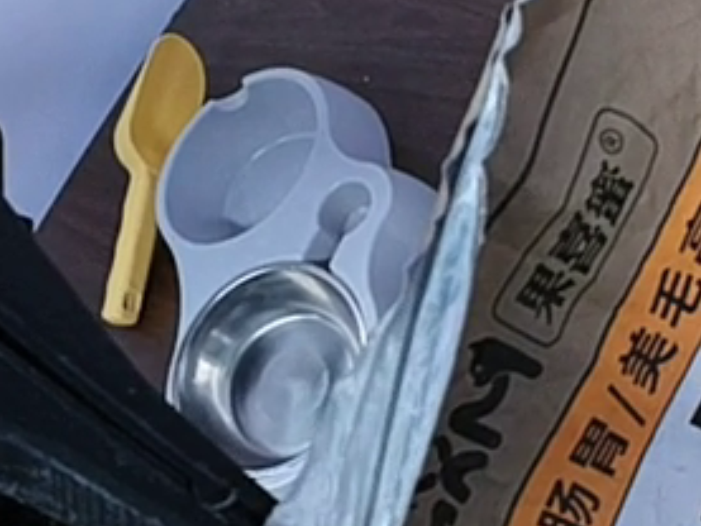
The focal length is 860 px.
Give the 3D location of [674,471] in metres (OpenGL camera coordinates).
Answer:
(0.058, -0.037, -0.144)

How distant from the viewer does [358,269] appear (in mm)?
434

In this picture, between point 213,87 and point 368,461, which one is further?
point 213,87

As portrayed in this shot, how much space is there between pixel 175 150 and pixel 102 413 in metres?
0.479

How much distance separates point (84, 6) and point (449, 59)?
0.390 metres

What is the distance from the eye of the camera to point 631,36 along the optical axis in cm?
13.6

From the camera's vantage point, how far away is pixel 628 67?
0.446 feet

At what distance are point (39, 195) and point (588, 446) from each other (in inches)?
28.48

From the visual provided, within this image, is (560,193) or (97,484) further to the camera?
(560,193)

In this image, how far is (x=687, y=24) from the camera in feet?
0.459

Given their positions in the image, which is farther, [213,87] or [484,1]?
[213,87]

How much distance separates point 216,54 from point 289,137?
0.185 meters

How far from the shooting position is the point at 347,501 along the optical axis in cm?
9.8

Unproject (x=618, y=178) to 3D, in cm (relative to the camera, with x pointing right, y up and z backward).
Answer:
(4.4, 1.4, -13.7)

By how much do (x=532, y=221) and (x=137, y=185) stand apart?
1.666ft

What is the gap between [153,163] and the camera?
1.998ft

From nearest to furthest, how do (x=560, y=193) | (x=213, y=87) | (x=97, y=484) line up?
1. (x=97, y=484)
2. (x=560, y=193)
3. (x=213, y=87)

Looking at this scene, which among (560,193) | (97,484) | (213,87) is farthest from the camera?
(213,87)

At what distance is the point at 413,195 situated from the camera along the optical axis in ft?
1.489

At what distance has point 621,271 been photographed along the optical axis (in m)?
0.139

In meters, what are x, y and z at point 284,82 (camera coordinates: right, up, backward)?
(-0.041, 0.114, -0.535)

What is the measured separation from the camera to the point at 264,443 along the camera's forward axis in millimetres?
446
